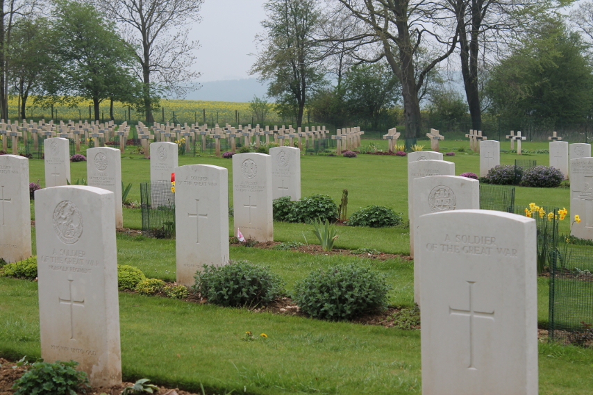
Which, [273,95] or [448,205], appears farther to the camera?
[273,95]

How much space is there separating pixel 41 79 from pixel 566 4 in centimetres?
3964

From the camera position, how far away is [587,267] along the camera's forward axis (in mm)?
8250

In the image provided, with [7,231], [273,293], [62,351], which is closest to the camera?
[62,351]

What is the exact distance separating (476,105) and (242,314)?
4385cm

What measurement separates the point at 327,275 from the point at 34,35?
46.6m

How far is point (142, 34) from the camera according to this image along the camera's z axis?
5075cm

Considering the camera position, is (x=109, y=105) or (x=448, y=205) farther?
(x=109, y=105)

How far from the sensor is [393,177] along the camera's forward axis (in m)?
22.8

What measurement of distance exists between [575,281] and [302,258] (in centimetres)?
421

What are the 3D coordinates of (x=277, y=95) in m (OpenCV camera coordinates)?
(-1.88, -10.06, 58.38)

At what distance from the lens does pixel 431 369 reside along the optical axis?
4090mm

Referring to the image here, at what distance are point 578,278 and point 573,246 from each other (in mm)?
3175

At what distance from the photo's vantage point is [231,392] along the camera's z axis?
4707mm

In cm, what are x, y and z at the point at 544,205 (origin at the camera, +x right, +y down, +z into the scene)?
(654, 20, 1565)

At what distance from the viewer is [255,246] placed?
10805 mm

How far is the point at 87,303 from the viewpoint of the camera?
4930mm

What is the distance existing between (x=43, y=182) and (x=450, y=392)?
56.6 ft

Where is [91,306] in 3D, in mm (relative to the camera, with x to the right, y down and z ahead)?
(-1699, 903, 4906)

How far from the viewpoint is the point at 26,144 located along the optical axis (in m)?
28.3

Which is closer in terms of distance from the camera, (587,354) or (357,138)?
(587,354)

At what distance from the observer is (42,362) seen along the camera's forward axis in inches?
205

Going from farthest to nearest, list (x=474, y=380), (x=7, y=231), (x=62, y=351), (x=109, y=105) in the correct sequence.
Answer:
(x=109, y=105), (x=7, y=231), (x=62, y=351), (x=474, y=380)
